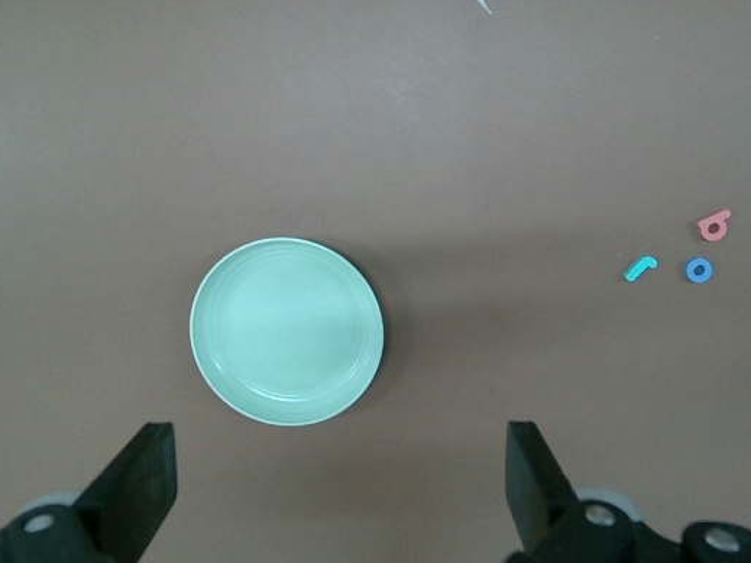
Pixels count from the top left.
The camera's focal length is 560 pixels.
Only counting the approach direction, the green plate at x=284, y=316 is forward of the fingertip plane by forty-two centimetres.
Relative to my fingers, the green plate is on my left.
